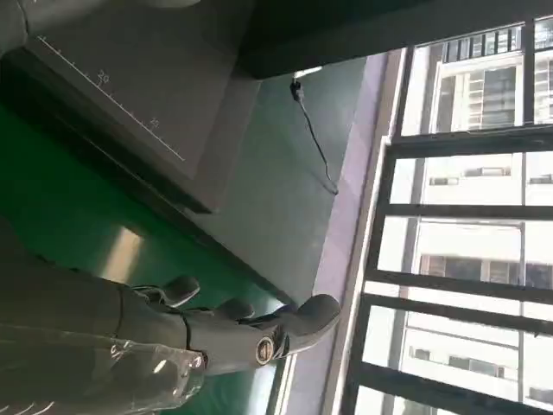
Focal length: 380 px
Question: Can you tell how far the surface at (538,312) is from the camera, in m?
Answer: 1.904

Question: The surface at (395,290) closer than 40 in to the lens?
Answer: No.

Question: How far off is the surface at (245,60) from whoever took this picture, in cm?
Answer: 32.2

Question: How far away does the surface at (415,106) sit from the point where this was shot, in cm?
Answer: 252.5

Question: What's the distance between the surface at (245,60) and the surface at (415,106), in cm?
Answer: 244.7

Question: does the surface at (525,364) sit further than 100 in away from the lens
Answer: No.

